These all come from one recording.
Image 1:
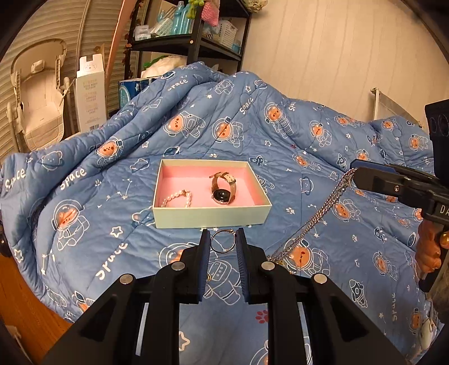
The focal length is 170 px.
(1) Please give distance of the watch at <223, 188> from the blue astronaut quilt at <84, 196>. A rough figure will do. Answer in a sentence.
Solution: Measured point to point, the watch at <223, 188> and the blue astronaut quilt at <84, 196> are 31 cm apart.
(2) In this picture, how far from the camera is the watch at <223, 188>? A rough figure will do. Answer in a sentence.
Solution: The watch at <223, 188> lies at roughly 39 cm from the camera.
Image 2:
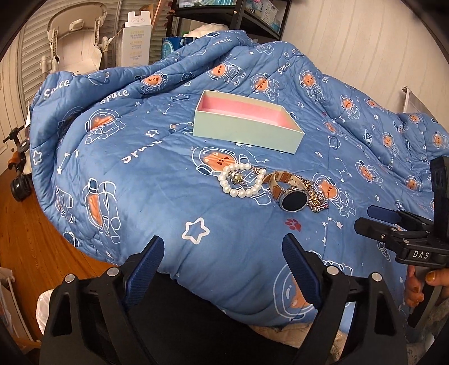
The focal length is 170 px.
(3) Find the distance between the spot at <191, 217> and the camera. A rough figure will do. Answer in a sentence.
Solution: The scene depth at the spot at <191, 217> is 17 cm.
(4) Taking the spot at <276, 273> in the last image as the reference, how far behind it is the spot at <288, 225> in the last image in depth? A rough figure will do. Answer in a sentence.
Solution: Along the optical axis, the spot at <288, 225> in the last image is offset behind the spot at <276, 273> in the last image by 4 cm.
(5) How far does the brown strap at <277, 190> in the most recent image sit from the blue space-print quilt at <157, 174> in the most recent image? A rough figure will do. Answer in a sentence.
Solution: Taking depth into account, the blue space-print quilt at <157, 174> in the most recent image and the brown strap at <277, 190> in the most recent image are 15 cm apart.
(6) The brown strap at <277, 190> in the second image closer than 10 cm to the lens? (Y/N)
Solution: N
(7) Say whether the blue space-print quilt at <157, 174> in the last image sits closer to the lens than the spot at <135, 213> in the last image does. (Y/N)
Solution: N
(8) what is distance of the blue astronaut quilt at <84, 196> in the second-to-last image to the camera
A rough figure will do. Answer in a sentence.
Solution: The distance between the camera and the blue astronaut quilt at <84, 196> in the second-to-last image comes out to 26 cm.
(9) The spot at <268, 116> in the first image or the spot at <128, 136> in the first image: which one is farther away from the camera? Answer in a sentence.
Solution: Given the spot at <268, 116> in the first image and the spot at <128, 136> in the first image, the farther one from the lens is the spot at <268, 116> in the first image.
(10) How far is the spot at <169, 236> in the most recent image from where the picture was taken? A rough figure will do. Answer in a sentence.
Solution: Seen from the camera, the spot at <169, 236> in the most recent image lies at a depth of 16 cm.
